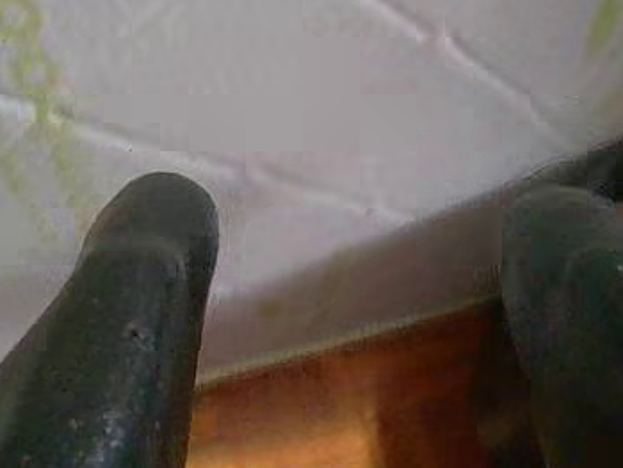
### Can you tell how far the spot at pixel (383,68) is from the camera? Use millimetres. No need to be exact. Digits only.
280

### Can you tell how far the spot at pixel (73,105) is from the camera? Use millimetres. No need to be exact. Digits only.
241

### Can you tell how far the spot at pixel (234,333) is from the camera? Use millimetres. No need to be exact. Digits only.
549

